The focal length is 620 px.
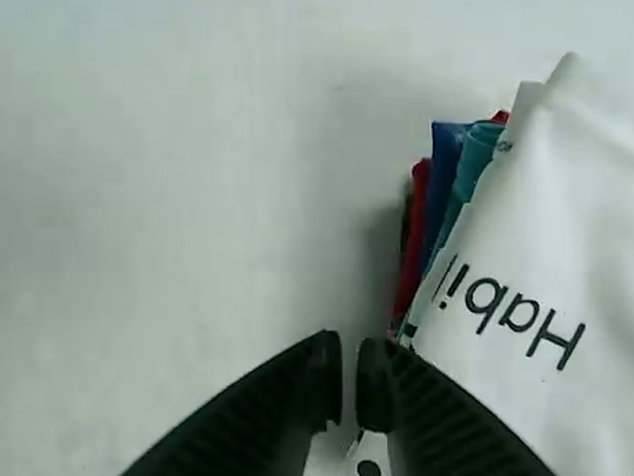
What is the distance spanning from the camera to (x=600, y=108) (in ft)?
0.649

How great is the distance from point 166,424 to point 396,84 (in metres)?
0.188

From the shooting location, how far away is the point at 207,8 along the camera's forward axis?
30.3cm

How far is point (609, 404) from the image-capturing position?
19.4cm

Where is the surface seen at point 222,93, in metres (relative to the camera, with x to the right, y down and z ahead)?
(-0.043, -0.067, 0.298)

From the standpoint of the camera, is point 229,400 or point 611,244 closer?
point 229,400

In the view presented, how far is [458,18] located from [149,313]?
0.201 metres

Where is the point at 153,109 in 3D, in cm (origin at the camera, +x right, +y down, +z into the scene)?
(-7.4, -5.8, 29.7)

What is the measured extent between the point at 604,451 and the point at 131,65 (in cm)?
25.5

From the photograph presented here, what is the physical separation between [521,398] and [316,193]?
13.9 centimetres

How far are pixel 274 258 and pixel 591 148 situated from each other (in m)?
0.147

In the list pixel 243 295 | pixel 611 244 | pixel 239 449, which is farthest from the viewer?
pixel 243 295

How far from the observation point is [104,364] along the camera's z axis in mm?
283

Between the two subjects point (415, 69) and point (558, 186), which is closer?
point (558, 186)

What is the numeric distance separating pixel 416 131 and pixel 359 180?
0.119 feet

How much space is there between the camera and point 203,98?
29.7 centimetres

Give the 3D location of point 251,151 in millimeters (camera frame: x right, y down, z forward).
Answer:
(-30, -40, 294)

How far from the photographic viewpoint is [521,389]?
0.193 metres

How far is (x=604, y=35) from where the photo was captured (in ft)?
0.987

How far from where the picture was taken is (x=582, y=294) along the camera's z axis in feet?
0.642

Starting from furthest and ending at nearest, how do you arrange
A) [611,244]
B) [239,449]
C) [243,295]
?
[243,295]
[611,244]
[239,449]

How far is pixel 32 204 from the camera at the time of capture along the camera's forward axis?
292mm

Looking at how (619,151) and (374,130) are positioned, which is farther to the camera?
(374,130)
